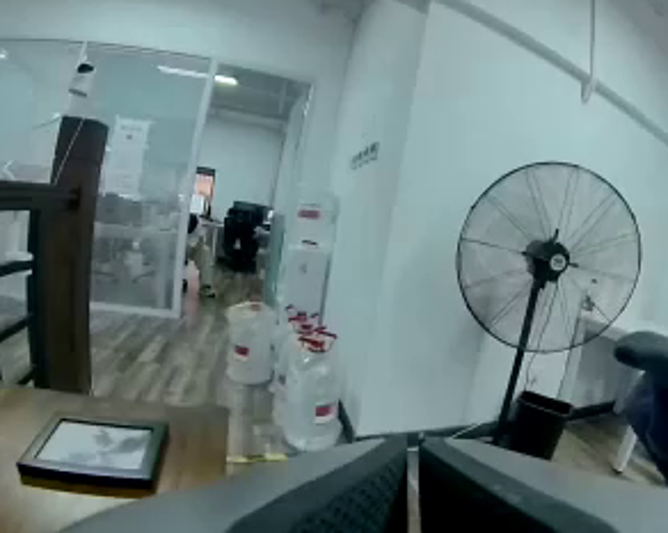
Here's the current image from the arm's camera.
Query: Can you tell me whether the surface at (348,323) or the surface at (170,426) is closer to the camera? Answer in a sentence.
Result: Between the surface at (348,323) and the surface at (170,426), the one closer to the camera is the surface at (170,426).
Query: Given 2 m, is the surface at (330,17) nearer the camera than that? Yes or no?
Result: no
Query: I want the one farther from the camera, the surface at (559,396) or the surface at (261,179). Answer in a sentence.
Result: Looking at the surface at (559,396) and the surface at (261,179), the one further back is the surface at (261,179).
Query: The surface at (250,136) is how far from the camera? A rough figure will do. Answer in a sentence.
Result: In this image, the depth of the surface at (250,136) is roughly 4.5 m.
